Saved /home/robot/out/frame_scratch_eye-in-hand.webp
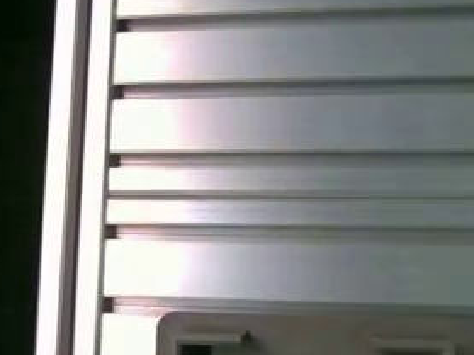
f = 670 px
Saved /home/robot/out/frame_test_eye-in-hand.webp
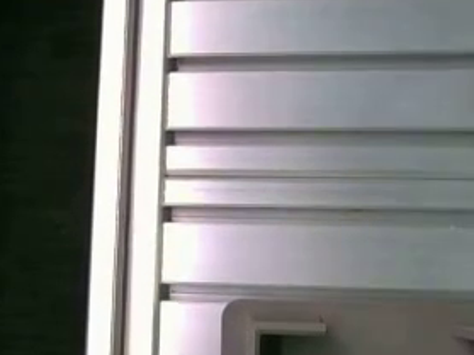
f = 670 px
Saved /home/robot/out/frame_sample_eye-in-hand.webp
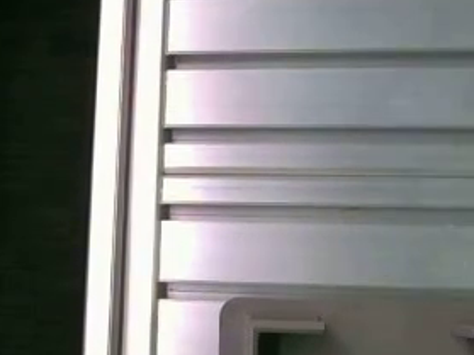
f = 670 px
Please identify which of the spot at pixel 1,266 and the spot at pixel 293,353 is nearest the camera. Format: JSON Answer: {"answer": "spot at pixel 293,353"}
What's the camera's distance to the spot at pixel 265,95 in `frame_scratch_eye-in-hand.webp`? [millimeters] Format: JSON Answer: {"answer_mm": 360}
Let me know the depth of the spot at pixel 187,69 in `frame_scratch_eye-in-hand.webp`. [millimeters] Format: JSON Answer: {"answer_mm": 361}
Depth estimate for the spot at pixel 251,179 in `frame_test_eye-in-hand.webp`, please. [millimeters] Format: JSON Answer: {"answer_mm": 339}
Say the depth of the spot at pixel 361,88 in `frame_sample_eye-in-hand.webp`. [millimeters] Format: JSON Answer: {"answer_mm": 342}
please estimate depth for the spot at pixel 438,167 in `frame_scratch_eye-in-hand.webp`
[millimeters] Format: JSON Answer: {"answer_mm": 355}
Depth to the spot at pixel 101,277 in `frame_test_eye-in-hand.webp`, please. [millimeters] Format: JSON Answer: {"answer_mm": 330}
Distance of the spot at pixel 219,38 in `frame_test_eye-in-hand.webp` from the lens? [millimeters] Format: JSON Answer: {"answer_mm": 345}
